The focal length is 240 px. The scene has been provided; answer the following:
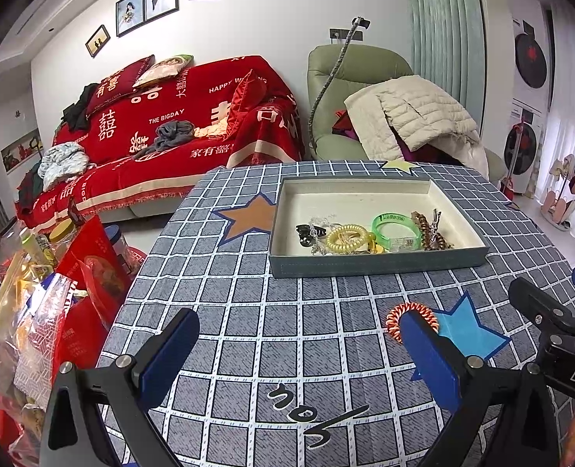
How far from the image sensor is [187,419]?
0.148 meters

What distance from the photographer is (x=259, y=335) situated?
0.719ft

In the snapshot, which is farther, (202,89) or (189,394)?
(202,89)

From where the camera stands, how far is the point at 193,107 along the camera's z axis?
1.430 metres

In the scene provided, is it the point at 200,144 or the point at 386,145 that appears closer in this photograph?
the point at 386,145

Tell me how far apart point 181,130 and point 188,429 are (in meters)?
1.532

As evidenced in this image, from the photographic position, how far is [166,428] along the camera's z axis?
5.41 inches

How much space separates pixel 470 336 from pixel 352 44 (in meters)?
1.599

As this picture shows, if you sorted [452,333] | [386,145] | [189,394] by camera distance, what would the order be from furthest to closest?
[386,145]
[452,333]
[189,394]

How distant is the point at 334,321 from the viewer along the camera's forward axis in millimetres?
224

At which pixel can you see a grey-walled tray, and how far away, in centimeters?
[374, 265], 25.8 centimeters

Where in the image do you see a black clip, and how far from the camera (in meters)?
(304, 235), 0.319 meters

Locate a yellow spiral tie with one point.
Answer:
(345,239)

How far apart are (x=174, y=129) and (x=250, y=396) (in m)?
1.509

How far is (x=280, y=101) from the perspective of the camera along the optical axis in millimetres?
1349

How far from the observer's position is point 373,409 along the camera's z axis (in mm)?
147

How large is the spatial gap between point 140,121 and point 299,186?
1726 mm

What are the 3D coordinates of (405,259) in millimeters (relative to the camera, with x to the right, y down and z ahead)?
(134, 29, 250)

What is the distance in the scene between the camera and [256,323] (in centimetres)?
23.1

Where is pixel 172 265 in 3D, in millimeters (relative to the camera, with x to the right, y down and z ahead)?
(-163, 45, 310)

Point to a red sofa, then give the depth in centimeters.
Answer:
(124, 154), 149.0 centimeters
